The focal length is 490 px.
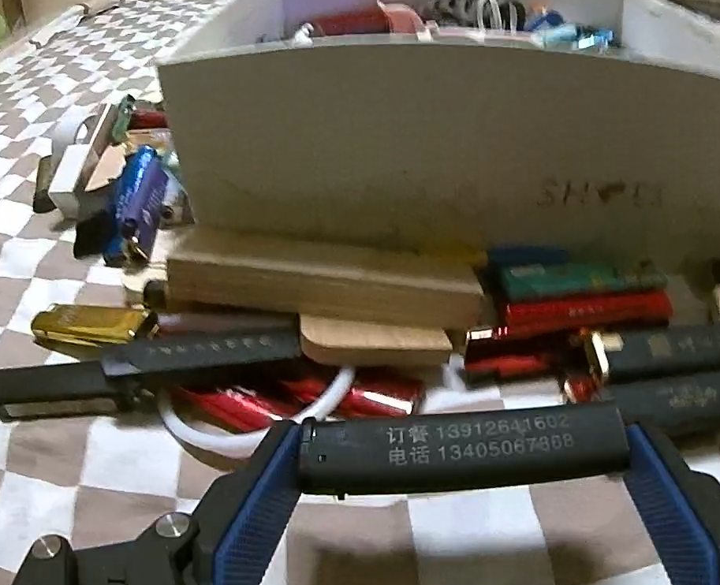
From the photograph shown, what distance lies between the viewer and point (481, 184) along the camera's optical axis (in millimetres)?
187

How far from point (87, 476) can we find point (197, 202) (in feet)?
0.379

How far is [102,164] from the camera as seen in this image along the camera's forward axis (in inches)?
11.03

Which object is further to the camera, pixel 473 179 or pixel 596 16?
pixel 596 16

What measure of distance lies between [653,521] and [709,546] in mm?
25

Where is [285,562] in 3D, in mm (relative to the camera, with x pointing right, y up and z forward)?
(-26, -80, 129)

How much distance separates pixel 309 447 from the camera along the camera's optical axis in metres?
0.106

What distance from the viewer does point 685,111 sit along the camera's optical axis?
155 mm

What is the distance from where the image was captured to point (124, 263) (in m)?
0.238

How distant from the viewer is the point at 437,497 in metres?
0.142

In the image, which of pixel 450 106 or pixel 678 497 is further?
pixel 450 106

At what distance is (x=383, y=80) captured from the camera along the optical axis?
0.156 metres

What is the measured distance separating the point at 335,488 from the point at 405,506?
0.158 feet

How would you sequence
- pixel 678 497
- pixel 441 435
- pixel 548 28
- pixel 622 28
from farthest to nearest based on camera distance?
1. pixel 622 28
2. pixel 548 28
3. pixel 441 435
4. pixel 678 497

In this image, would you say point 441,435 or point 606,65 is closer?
point 441,435

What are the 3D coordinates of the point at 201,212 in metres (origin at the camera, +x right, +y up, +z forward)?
(-0.068, 0.033, 0.196)

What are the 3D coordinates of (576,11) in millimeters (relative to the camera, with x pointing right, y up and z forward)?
(177, 251, 342)

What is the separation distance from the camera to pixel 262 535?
86 millimetres

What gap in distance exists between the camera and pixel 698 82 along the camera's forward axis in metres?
0.144

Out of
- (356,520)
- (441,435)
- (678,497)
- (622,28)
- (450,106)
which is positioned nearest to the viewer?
(678,497)

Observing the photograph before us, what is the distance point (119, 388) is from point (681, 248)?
263 millimetres

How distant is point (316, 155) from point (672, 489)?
0.157 meters

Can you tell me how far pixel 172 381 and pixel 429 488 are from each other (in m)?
0.104
